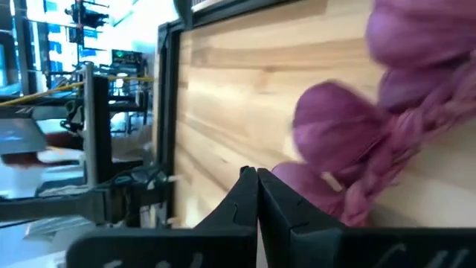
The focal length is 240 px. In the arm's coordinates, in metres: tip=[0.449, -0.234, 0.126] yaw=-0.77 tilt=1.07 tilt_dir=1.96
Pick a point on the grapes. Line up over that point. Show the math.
Grapes: pixel (335, 127)
Spot straight below the gripper: (335, 169)
Gap right in the picture ≈ 0.004 m
Gap up in the picture ≈ 0.023 m
Picture right, in the arm's axes = (cos(yaw), sin(yaw)) = (cos(-0.77), sin(-0.77)) = (0.718, -0.696)
Picture up, in the arm's axes = (-sin(yaw), cos(yaw)) = (0.696, 0.718)
Move = gap right × picture right + gap up × picture up = 0.004 × (0.718, -0.696) + 0.023 × (0.696, 0.718) = (0.019, 0.014) m
New position = tip + move = (0.449, -0.234) + (0.019, 0.014) = (0.468, -0.220) m
Length of the move = √(0.019² + 0.014²) = 0.024 m
Lined up before the move (within 0.02 m)? 0.024 ≥ 0.02, so no
